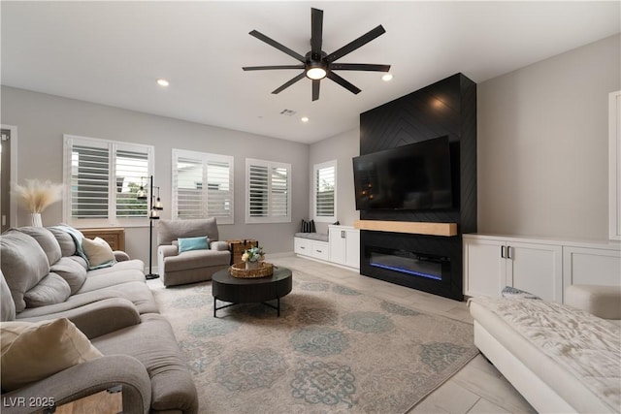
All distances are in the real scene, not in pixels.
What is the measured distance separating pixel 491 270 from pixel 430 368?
1.88 m

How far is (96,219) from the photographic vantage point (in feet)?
14.4

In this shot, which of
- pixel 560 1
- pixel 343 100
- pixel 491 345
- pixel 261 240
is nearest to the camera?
pixel 491 345

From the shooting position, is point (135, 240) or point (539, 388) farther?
point (135, 240)

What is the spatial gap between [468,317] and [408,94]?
323 centimetres

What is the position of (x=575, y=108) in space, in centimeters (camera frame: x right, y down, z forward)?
(309, -115, 291)

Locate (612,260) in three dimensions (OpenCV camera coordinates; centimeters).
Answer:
(285, 50, 236)

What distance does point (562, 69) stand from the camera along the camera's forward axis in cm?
299

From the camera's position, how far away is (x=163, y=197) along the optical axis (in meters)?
4.96

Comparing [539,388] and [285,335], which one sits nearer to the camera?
[539,388]

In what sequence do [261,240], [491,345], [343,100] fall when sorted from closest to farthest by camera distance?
[491,345]
[343,100]
[261,240]

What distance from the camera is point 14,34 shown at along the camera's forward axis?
2639 mm

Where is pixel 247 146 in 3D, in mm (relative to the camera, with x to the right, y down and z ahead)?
(-1510, -1451, 6027)

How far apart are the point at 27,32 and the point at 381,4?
3614mm

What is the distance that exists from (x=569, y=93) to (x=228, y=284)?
452 centimetres

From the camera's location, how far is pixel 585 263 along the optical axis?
8.18 feet

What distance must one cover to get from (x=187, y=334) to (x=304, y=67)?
293 centimetres

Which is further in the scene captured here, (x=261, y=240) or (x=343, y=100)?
(x=261, y=240)

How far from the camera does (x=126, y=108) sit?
4.59 m

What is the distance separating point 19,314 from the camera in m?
1.51

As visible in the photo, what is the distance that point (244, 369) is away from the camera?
189cm

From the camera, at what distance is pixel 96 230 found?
4.17 meters

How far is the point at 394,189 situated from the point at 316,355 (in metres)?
2.78
